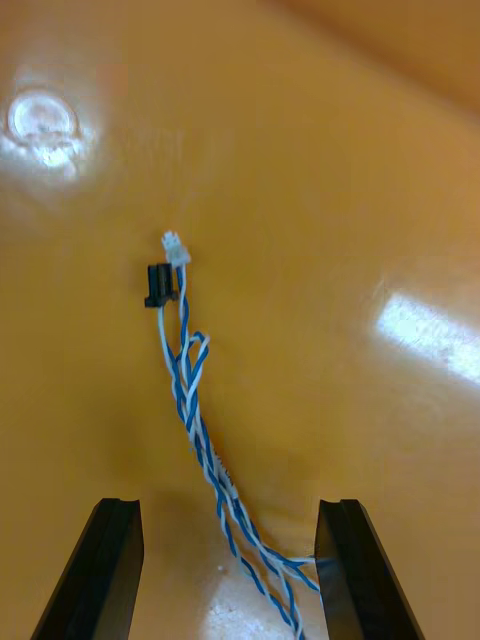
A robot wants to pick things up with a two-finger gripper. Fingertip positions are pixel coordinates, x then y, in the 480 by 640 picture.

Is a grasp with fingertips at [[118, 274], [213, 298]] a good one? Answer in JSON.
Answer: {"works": true}

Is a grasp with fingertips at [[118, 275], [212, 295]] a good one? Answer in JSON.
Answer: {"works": true}

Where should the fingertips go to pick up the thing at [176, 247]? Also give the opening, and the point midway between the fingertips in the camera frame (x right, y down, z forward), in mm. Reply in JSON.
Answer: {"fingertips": [[111, 271], [220, 297]], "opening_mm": 30, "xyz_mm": [-18, -10, 107]}

